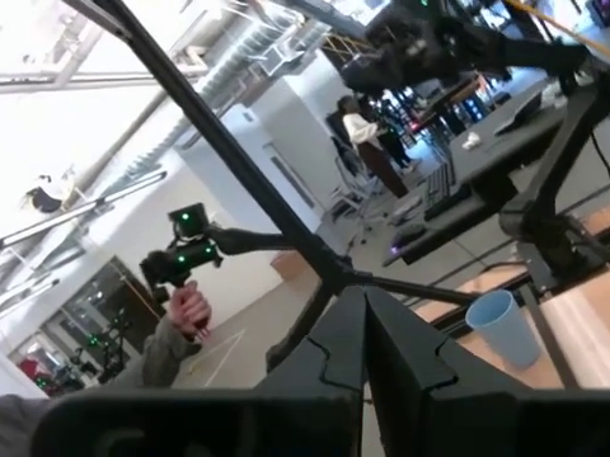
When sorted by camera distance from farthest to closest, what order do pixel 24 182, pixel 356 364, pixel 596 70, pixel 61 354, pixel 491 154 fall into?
pixel 61 354 > pixel 24 182 > pixel 491 154 > pixel 596 70 > pixel 356 364

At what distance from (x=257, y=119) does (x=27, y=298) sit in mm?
3471

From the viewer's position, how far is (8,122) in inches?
133.51

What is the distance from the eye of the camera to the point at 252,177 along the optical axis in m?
0.780

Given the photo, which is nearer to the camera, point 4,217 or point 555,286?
point 555,286

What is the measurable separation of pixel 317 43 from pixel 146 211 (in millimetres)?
2951

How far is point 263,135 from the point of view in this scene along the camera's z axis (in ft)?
17.664

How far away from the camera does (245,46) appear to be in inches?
177.29

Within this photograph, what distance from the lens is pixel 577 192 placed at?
267.6 cm

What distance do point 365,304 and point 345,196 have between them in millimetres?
5434

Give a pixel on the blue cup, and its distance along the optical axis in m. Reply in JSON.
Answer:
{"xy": [493, 326], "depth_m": 0.574}

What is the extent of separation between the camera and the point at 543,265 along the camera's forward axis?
0.735m

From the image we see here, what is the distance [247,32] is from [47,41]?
1968 millimetres

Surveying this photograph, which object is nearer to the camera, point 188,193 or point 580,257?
point 580,257

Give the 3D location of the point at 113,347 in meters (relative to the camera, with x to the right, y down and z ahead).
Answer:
(-2.314, 1.445, 5.106)

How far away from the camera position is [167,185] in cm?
532.7

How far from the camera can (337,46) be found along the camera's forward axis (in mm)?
5040

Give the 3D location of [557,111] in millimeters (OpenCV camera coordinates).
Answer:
(640, -298, 1000)
